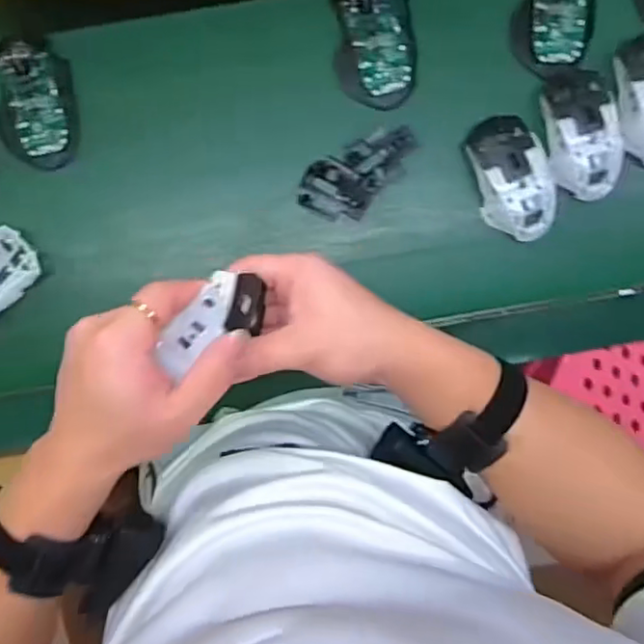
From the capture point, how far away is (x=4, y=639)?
1.148 feet

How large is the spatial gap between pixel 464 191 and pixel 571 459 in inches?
11.94

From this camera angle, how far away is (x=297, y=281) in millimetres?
395

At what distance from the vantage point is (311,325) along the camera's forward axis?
1.271 feet

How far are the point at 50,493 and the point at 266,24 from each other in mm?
572

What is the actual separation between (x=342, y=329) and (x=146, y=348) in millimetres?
120

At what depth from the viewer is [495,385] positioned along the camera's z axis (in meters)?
0.389

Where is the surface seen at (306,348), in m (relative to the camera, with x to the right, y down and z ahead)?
(-0.010, 0.016, 0.383)

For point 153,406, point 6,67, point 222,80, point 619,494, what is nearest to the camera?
point 153,406

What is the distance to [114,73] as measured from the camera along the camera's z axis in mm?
664

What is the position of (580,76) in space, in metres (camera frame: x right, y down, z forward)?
(0.239, -0.227, 0.598)

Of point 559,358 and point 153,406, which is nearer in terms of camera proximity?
point 153,406

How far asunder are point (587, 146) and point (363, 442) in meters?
0.343

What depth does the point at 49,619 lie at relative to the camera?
0.369m

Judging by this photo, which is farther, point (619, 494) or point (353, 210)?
point (353, 210)

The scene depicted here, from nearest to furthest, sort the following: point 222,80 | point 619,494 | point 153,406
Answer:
1. point 153,406
2. point 619,494
3. point 222,80

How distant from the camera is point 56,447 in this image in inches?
13.81

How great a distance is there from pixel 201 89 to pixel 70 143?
0.635 feet

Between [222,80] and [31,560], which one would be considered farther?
[222,80]

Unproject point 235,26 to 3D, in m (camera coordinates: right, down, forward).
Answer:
(-0.096, -0.327, 0.703)

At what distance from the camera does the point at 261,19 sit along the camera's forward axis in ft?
2.326

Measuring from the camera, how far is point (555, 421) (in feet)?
1.333

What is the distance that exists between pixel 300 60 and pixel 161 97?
16.8 cm
